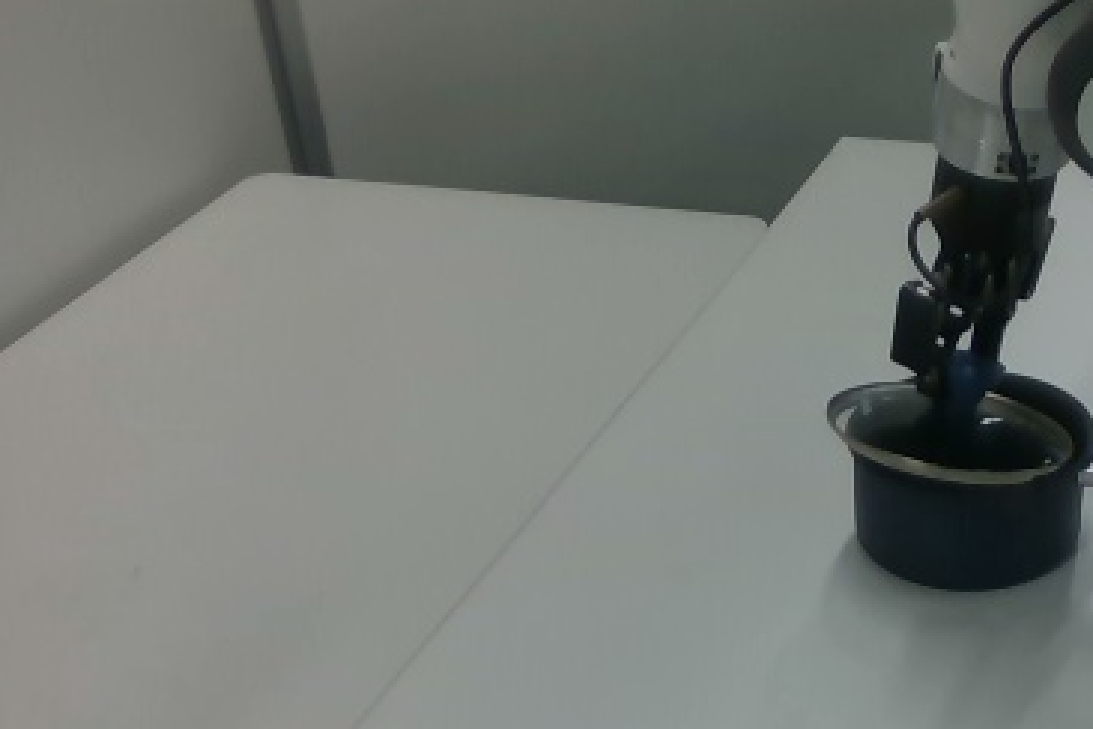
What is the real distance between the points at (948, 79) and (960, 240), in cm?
10.2
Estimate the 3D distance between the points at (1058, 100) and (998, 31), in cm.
8.1
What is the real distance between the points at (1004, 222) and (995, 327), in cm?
13.2
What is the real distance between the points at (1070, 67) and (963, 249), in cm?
19.2
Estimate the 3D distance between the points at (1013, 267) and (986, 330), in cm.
7.5
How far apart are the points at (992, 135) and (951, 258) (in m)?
0.095
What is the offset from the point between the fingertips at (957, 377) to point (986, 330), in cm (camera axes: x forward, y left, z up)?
0.0, -2.0, 3.3
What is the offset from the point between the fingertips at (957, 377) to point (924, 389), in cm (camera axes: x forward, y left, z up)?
-3.1, 2.6, -1.2
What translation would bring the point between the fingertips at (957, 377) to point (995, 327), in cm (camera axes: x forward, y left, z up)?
-0.6, -2.5, 3.3
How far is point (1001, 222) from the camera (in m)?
1.107
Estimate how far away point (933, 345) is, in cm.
115.2
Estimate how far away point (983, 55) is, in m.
1.035
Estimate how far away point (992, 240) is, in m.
1.116
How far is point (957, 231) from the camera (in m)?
1.120
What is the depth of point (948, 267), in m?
1.141
